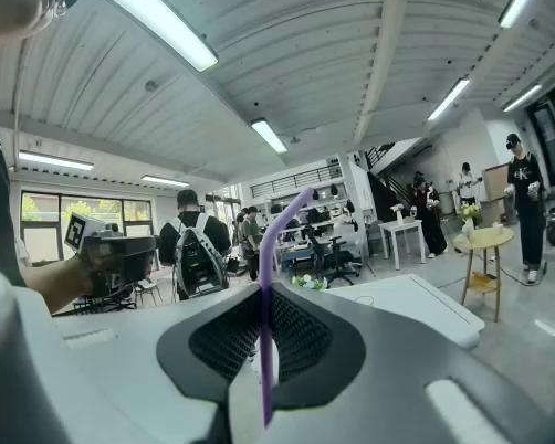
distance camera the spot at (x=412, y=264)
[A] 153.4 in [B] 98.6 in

B

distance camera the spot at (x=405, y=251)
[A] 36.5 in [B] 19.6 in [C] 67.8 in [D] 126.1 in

D

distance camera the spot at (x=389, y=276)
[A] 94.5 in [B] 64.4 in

A

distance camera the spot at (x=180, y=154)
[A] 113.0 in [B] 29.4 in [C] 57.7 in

A

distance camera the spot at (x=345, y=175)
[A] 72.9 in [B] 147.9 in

B

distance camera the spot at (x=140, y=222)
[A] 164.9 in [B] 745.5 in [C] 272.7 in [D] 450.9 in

A

